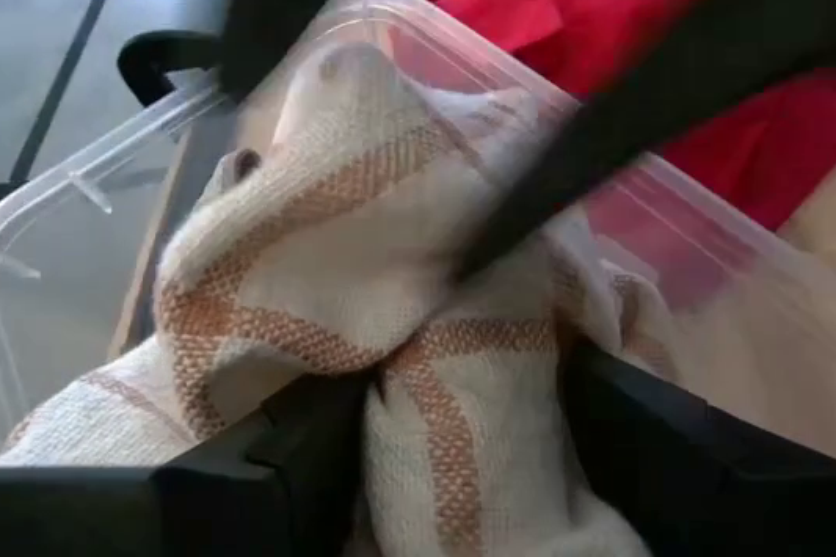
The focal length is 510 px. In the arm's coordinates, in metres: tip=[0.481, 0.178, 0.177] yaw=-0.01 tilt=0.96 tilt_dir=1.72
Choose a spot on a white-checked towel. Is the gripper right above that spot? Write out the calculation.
White-checked towel: at (336, 291)
Spot straight below the gripper: (463, 367)
Error right in the picture ≈ -0.017 m
Error up in the picture ≈ 0.003 m
Picture right, in the arm's axes = (cos(yaw), sin(yaw)) = (cos(-0.01), sin(-0.01)) = (1.000, -0.010)
Picture up, in the arm's axes = (-sin(yaw), cos(yaw)) = (0.010, 1.000)
Move = error right × picture right + error up × picture up = -0.017 × (1.000, -0.010) + 0.003 × (0.010, 1.000) = (-0.017, 0.003) m
Goal = tip + move = (0.481, 0.178) + (-0.017, 0.003) = (0.464, 0.181) m
Length of the move = √((-0.017)² + 0.003²) = 0.017 m
Lined up (within 0.02 m)? 0.017 < 0.02, so yes
